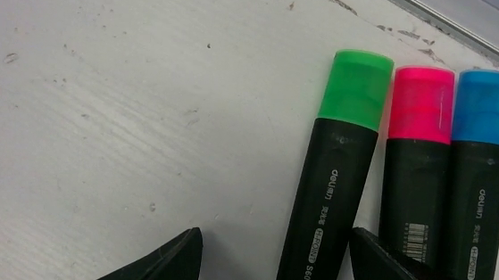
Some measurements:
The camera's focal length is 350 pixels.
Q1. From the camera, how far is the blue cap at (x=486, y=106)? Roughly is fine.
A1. around 15 centimeters

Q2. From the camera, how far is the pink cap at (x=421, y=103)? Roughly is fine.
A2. around 15 centimeters

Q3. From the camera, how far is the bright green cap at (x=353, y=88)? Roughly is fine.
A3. around 15 centimeters

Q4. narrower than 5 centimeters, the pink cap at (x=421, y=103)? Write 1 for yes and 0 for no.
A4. 1

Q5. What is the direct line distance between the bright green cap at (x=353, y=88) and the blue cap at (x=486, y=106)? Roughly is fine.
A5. around 6 centimeters

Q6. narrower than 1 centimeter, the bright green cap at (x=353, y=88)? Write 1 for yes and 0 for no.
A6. 0

